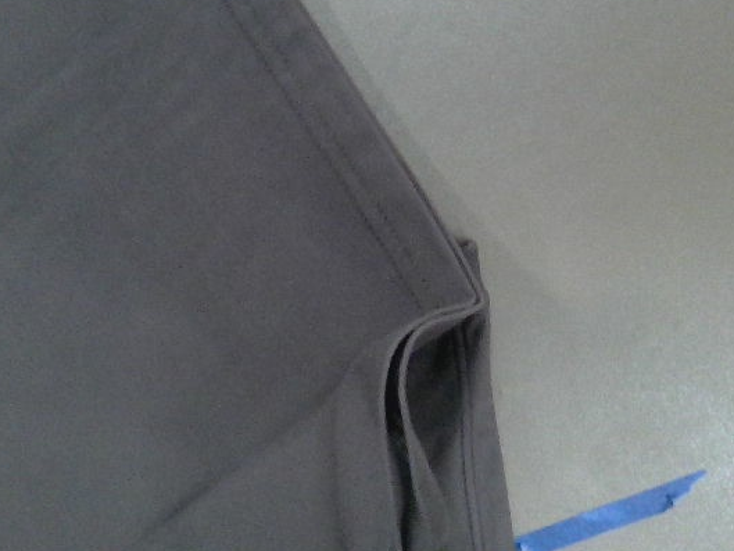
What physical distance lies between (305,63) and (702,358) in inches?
6.76

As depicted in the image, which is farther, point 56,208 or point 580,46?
point 56,208

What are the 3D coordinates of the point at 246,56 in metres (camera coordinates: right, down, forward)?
(-0.043, -0.079, 0.228)

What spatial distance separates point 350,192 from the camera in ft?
0.739

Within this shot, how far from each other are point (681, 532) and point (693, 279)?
92 mm

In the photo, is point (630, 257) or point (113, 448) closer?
point (630, 257)

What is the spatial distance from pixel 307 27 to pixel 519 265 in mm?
111

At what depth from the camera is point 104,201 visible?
23.9 centimetres

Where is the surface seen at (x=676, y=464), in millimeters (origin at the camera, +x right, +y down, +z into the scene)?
(110, 67, 232)

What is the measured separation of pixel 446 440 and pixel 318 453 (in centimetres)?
4.6

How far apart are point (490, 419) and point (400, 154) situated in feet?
0.313

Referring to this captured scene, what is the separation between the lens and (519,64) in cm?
21.6

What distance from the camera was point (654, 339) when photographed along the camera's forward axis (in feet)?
0.743

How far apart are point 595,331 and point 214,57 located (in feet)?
0.549

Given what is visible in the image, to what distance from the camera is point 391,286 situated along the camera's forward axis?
225 mm

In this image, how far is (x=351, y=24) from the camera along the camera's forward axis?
218 millimetres

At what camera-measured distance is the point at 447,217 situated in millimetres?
225

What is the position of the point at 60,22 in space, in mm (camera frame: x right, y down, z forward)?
(-114, -94, 234)

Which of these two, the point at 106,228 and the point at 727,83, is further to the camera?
the point at 106,228

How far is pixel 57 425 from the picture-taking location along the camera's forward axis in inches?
9.80

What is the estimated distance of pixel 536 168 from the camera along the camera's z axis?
0.221m
